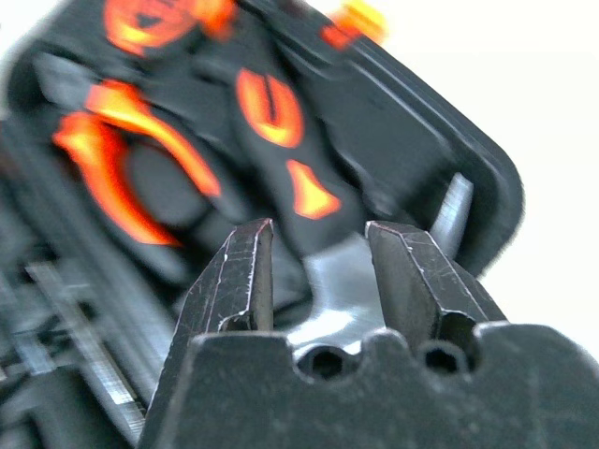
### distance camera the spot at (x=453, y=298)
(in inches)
2.6 in, roughly.

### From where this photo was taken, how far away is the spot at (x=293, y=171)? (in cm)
Depth: 14.2 cm.

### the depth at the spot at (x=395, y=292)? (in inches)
3.3 in, roughly.

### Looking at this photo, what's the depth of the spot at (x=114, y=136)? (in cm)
17.1 cm.

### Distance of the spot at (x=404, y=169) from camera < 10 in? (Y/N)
Y

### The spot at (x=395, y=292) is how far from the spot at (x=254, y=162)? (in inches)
Somewhere around 3.3 in.

